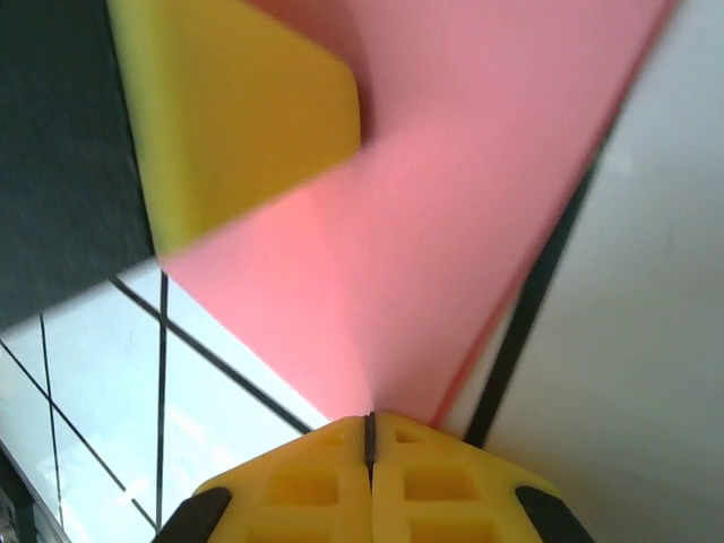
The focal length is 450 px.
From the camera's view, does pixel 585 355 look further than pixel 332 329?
No

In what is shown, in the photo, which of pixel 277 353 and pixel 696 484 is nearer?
pixel 696 484

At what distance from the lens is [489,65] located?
0.217 ft

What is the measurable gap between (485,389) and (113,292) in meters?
0.136

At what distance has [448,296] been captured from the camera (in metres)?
0.079

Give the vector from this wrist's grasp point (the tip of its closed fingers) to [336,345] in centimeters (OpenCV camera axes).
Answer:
(-0.8, -1.9, 0.5)

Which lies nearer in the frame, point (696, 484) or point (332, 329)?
point (696, 484)

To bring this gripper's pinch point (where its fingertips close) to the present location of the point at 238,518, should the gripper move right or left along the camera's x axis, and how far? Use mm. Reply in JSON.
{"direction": "left", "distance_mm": 18}

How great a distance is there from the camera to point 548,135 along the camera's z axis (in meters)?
0.064

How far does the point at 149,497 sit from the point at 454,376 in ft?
0.514

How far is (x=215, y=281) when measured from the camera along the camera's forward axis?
119 millimetres

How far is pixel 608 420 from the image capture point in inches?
2.65

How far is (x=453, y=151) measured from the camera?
7.2 cm

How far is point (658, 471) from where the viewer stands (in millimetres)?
65

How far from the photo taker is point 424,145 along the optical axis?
2.96 inches

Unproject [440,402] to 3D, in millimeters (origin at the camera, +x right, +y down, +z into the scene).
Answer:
(15, 24, 85)

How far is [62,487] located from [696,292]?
12.19 inches

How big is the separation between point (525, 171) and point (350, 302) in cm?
4.3

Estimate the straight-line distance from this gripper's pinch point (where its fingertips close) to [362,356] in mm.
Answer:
18

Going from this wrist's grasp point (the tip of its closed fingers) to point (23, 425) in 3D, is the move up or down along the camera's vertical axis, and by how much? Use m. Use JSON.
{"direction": "down", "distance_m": 0.058}

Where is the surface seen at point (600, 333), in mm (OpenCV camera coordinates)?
(35, 8, 65)

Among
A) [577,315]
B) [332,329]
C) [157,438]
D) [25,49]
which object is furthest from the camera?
[157,438]

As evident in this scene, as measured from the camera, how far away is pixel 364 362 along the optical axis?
0.308 ft

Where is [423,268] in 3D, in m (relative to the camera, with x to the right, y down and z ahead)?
(0.011, -0.001, 0.081)

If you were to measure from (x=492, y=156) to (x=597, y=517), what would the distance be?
60mm

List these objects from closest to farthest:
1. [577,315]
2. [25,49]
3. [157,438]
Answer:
1. [25,49]
2. [577,315]
3. [157,438]

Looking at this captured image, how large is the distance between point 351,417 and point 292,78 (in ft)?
0.201
